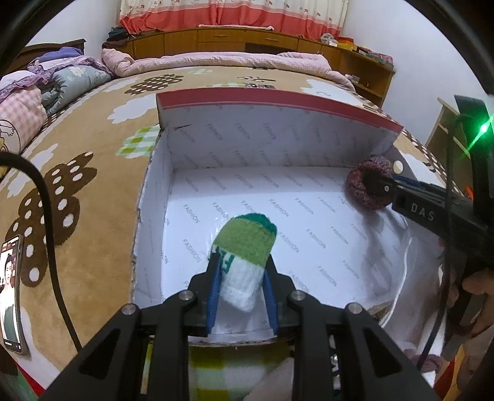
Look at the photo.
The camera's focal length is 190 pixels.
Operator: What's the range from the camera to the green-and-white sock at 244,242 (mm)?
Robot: Around 103 mm.
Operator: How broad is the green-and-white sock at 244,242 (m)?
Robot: Around 0.032 m.
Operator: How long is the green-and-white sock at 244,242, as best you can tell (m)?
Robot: Around 0.053 m.
